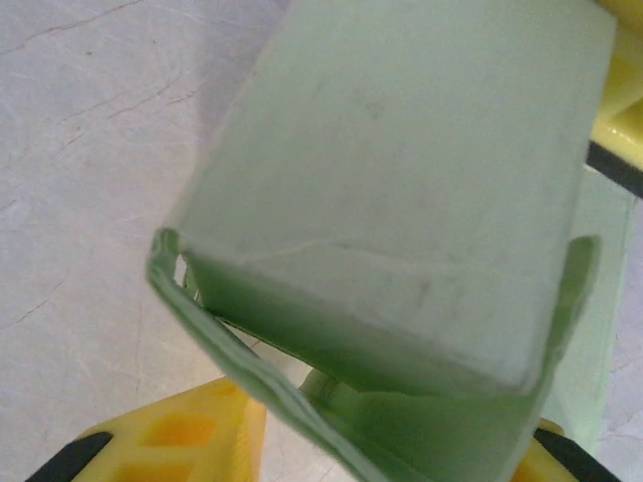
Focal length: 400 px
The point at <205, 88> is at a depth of 141 millimeters.
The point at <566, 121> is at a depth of 44 millimeters.
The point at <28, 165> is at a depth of 117 millimeters.
